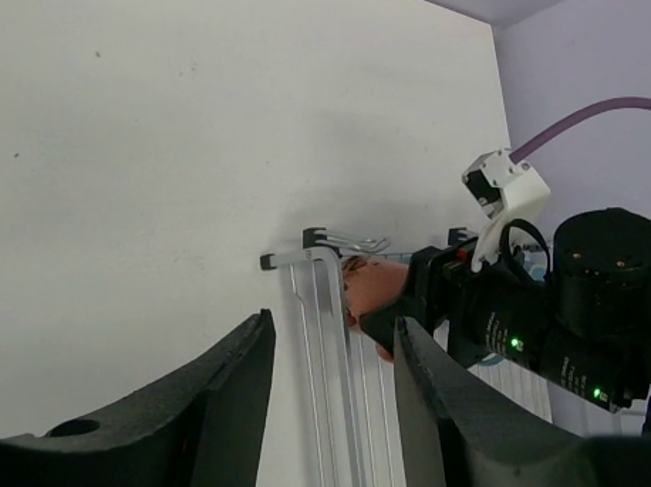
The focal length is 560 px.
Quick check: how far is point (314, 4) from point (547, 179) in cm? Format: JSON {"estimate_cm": 46.2}
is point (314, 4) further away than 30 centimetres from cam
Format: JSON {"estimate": true}
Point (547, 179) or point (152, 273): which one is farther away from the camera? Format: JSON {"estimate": "point (547, 179)"}
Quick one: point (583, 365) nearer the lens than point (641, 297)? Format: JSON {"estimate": false}
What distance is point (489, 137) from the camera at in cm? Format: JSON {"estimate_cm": 80.2}
